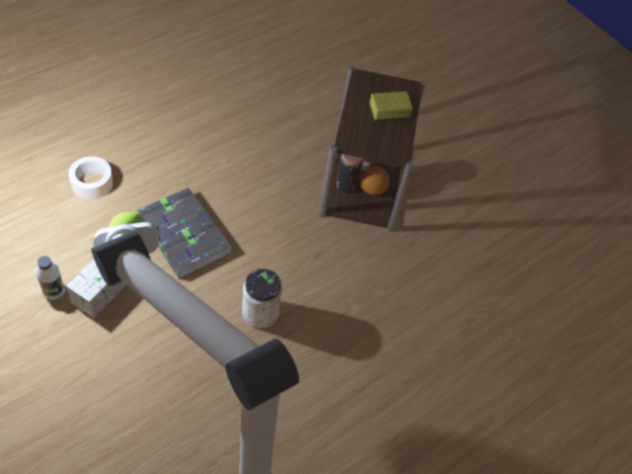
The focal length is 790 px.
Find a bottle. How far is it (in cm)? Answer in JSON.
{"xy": [49, 277], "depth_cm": 179.0}
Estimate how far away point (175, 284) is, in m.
1.26
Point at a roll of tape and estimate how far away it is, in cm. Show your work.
Pixel: (88, 168)
Edges: (70, 178), (112, 178)
Span in pixels = 112 − 70 = 42 px
Physical span ≈ 10.3 cm
Depth = focal length × physical span / span in pixels = 790 × 10.3 / 42 = 193.7 cm
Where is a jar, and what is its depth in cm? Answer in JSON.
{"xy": [349, 173], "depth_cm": 203.7}
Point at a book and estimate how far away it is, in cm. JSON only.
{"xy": [186, 232], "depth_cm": 196.9}
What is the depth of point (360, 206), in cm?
208.9
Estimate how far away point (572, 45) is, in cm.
257.4
